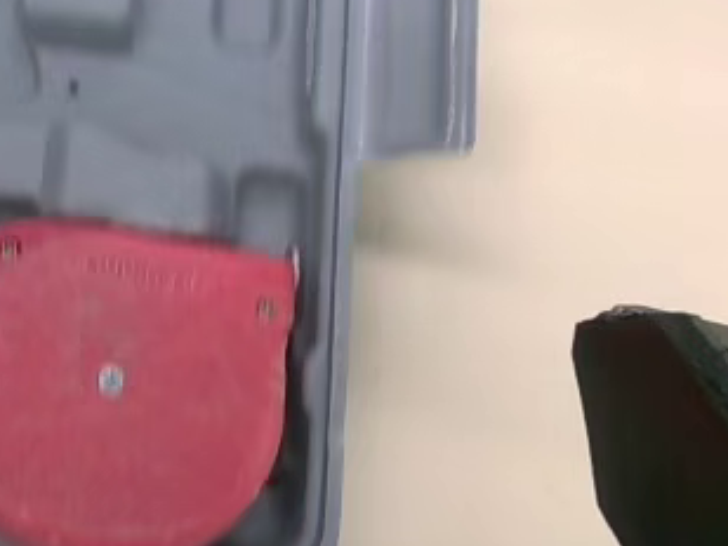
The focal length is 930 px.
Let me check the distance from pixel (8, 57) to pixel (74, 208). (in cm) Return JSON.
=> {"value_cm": 3.9}
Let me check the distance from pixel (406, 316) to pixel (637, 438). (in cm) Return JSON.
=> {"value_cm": 10.6}
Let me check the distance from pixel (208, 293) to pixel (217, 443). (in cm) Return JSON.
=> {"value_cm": 2.6}
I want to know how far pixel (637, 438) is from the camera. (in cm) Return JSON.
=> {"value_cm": 8.8}
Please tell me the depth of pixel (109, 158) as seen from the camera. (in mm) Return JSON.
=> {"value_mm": 162}
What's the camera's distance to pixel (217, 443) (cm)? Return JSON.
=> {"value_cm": 15.4}
